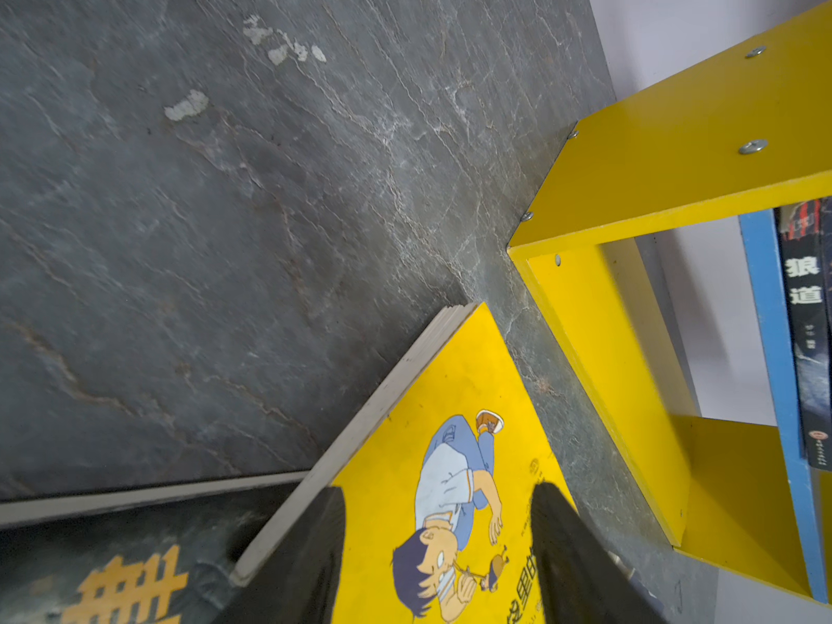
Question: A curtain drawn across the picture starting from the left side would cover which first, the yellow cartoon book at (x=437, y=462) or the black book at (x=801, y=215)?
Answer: the yellow cartoon book

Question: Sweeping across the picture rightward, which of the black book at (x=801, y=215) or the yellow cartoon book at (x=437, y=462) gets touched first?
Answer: the yellow cartoon book

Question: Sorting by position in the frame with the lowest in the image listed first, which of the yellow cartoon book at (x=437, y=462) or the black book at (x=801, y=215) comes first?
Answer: the yellow cartoon book

